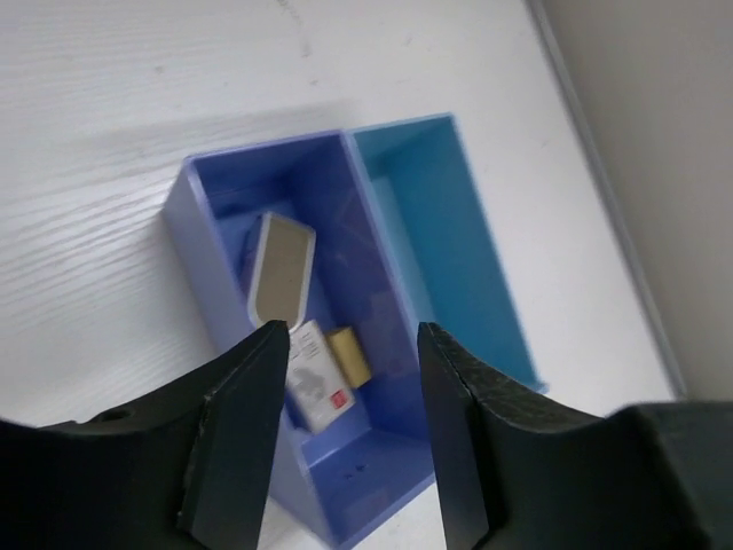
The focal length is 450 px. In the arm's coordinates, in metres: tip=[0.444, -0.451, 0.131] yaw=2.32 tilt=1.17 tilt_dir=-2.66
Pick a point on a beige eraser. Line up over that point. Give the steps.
Beige eraser: at (341, 338)
Where the gripper would land: (249, 346)
Offset right in the image ≈ 0.044 m
Offset up in the image ≈ 0.004 m
Image right, in the arm's axes = (cos(yaw), sin(yaw)) = (cos(2.32), sin(2.32)) = (-0.681, 0.732)
Image up, in the arm's axes = (-sin(yaw), cos(yaw)) = (-0.732, -0.681)
Move = offset right · image right + offset up · image up = 0.044 · (-0.681, 0.732) + 0.004 · (-0.732, -0.681) = (-0.033, 0.029) m
New position = tip + move = (0.444, -0.451) + (-0.033, 0.029) = (0.411, -0.422) m
Distance to move = √((-0.033)² + 0.029²) = 0.044 m
Lined up already (within 0.02 m)? 0.044 ≥ 0.02, so no
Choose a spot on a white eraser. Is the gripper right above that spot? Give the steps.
White eraser: at (322, 394)
Where the gripper would land: (249, 346)
Offset right in the image ≈ 0.035 m
Offset up in the image ≈ -0.026 m
Image right, in the arm's axes = (cos(yaw), sin(yaw)) = (cos(2.32), sin(2.32)) = (-0.681, 0.732)
Image up, in the arm's axes = (-sin(yaw), cos(yaw)) = (-0.732, -0.681)
Move = offset right · image right + offset up · image up = 0.035 · (-0.681, 0.732) + (-0.026) · (-0.732, -0.681) = (-0.005, 0.043) m
New position = tip + move = (0.444, -0.451) + (-0.005, 0.043) = (0.439, -0.408) m
Distance to move = √((-0.005)² + 0.043²) = 0.043 m
Lined up (within 0.02 m)? 0.043 ≥ 0.02, so no
